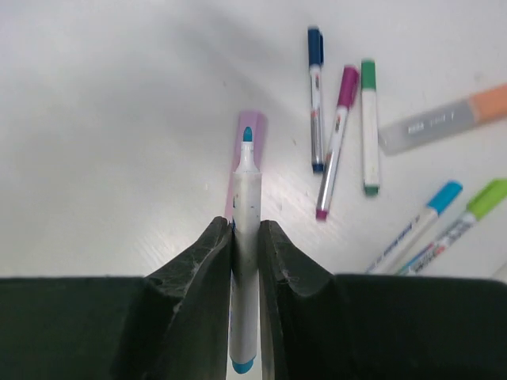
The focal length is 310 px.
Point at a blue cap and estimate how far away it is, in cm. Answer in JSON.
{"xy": [453, 188], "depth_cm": 24.4}
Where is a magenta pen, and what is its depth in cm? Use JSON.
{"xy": [351, 74], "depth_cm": 27.6}
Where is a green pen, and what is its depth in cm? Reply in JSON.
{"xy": [493, 193], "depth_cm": 23.8}
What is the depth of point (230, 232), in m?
0.121
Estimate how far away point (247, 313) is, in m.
0.136
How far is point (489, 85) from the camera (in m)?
0.266
